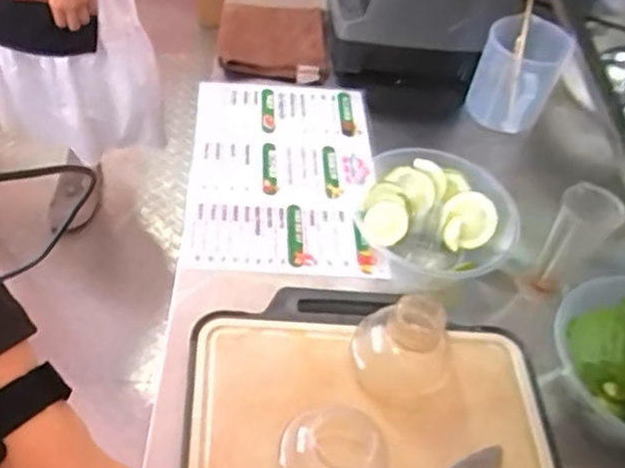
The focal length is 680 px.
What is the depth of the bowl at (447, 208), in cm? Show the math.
Opposite edges: (354, 217), (520, 217)
Physical size ~ 16.8 cm
Apparent size = 520 - 354 = 166 px
Depth = focal length * physical size / apparent size = 680 * 16.8 / 166 = 68.8 cm
